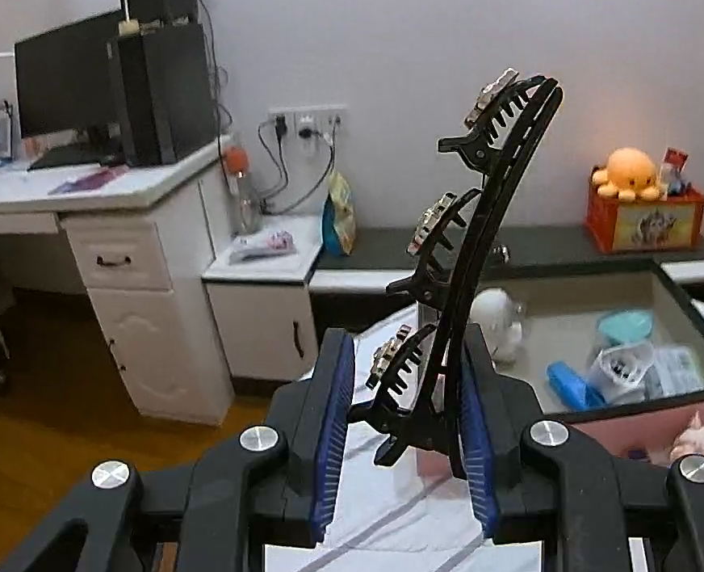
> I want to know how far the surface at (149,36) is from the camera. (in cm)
About 106.7 cm.
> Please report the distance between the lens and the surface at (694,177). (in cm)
About 129.0 cm.
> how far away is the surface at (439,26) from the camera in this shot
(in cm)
About 122.8 cm.
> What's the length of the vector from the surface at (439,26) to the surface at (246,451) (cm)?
About 139.3 cm.
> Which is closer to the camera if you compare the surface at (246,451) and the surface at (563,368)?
The surface at (246,451).
